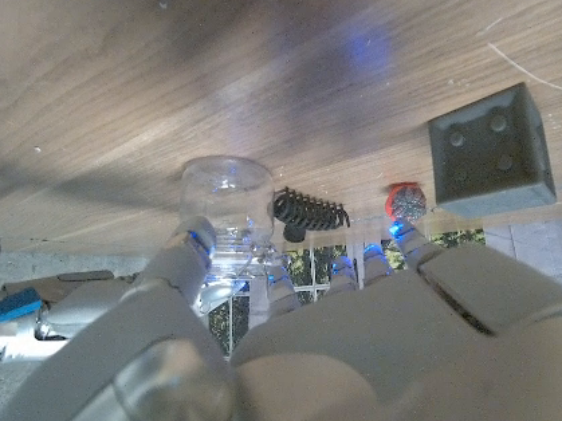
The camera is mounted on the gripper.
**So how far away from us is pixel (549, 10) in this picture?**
Pixel (549, 10) lies at roughly 0.105 metres from the camera.

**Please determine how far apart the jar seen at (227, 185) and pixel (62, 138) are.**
From the jar seen at (227, 185) to pixel (62, 138) it is 0.109 metres.

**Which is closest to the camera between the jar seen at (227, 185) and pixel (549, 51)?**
Depth-wise, of the jar seen at (227, 185) and pixel (549, 51), the nearer is pixel (549, 51).

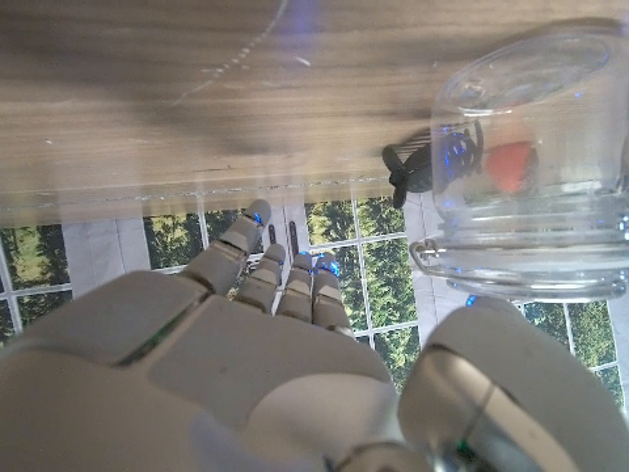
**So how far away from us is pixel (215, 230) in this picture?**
Pixel (215, 230) lies at roughly 0.644 metres from the camera.

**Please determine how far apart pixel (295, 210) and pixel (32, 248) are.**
From pixel (295, 210) to pixel (32, 248) it is 0.524 metres.

